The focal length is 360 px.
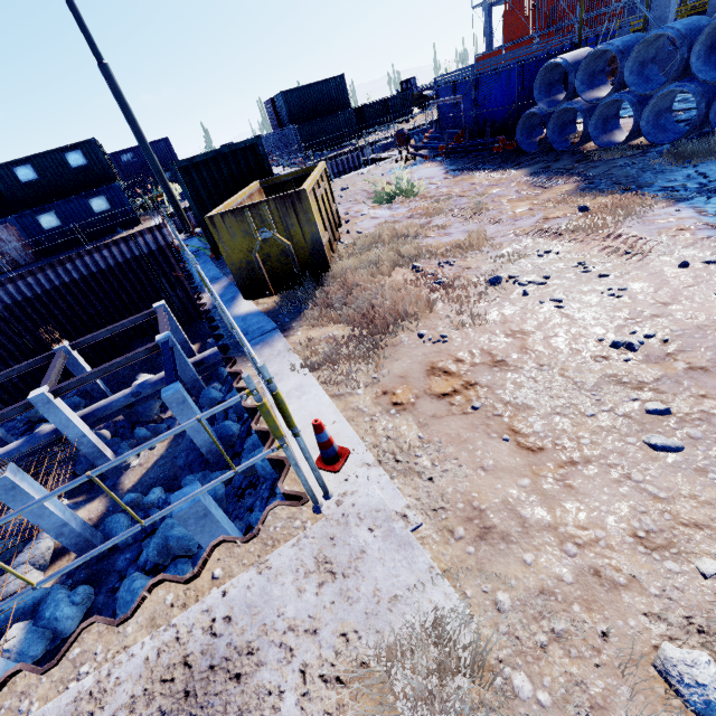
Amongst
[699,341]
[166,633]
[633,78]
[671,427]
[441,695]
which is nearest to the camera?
[441,695]

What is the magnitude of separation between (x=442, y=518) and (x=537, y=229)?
5.79 m

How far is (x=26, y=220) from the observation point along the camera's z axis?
20.7 meters

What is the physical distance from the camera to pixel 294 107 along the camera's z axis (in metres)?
30.7

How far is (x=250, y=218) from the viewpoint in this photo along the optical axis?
6168mm

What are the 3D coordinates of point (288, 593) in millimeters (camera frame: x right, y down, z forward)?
(-476, 1602, 2436)

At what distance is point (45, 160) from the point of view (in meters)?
21.8

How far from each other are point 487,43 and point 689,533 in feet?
177

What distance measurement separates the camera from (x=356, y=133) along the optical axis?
32500mm

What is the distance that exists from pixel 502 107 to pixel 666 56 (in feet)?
15.6

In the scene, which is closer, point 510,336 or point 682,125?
point 510,336

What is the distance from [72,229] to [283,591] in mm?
27346

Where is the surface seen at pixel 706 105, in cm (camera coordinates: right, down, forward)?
(742, -537, 762)

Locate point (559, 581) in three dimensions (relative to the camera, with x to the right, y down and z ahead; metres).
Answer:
(1.17, 1.29, 2.07)

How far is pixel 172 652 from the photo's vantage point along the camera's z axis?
2.32m

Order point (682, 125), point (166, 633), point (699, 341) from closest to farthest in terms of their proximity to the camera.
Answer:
point (166, 633) < point (699, 341) < point (682, 125)

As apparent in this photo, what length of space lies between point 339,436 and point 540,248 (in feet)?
15.8

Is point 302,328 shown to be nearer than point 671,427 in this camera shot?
No

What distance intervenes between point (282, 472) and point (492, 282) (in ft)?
12.5

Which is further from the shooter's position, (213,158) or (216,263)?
(216,263)

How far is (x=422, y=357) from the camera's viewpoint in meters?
4.12

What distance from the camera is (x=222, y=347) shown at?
5883 millimetres

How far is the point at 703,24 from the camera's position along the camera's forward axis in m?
7.70
